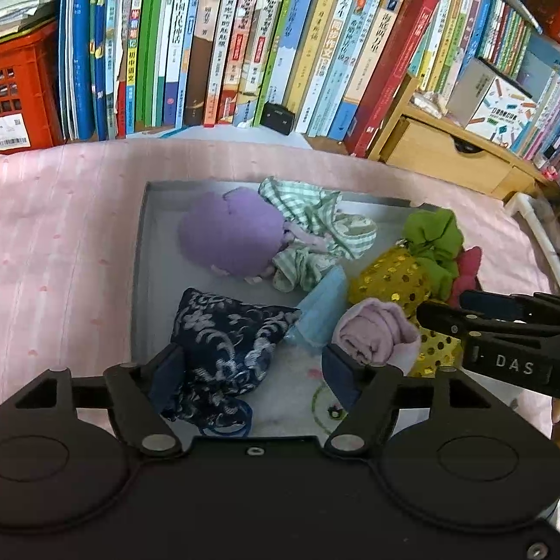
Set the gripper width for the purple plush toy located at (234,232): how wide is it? Around 0.076 metres, I'd say.
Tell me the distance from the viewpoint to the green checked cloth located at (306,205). Depth: 0.235 metres.
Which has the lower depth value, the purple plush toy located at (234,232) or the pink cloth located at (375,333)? Should be the pink cloth.
